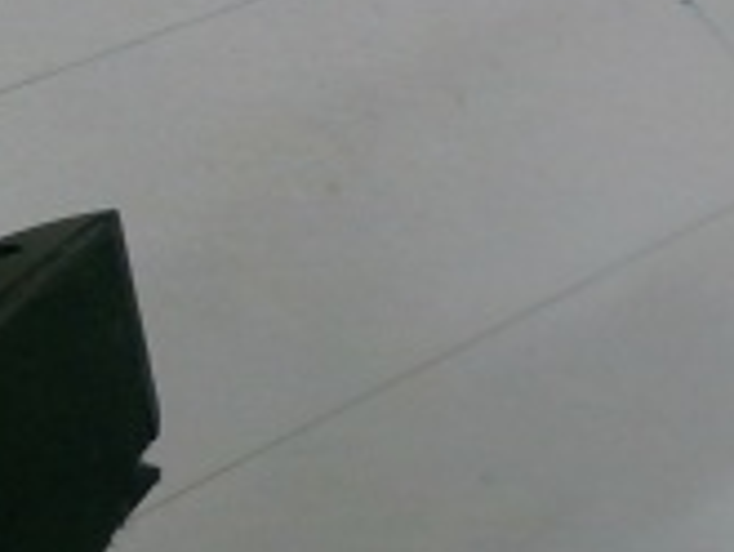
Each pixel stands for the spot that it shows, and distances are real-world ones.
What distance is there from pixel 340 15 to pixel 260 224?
0.054 metres

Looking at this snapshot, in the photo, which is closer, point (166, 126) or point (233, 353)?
point (233, 353)

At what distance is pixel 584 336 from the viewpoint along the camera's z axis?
0.183 m

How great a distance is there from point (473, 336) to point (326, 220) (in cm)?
3.8

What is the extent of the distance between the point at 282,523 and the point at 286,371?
0.028m

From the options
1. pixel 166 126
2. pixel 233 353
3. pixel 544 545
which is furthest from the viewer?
pixel 166 126

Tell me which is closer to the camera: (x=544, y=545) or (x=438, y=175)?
(x=544, y=545)

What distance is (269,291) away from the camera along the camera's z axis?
19.2 centimetres

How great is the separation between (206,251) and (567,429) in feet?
0.253

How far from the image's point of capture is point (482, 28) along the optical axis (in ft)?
0.711

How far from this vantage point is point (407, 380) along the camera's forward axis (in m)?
0.182

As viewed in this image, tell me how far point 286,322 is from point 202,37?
6.9 cm

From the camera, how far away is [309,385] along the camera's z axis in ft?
0.600

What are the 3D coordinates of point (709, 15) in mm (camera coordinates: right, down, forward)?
(78, -60, 215)

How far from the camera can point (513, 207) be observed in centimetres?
19.6

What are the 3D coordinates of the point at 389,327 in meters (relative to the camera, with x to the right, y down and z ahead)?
(0.005, 0.010, 0.187)

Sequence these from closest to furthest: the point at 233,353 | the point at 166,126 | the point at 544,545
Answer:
1. the point at 544,545
2. the point at 233,353
3. the point at 166,126

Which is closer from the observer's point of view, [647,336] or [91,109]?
[647,336]

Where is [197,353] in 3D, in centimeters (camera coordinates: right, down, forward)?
(-3.0, 1.5, 18.7)

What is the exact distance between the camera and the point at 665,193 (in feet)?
0.641

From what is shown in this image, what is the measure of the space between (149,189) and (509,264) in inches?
2.84

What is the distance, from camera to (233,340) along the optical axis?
188 mm

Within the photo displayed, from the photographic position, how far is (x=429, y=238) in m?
0.195
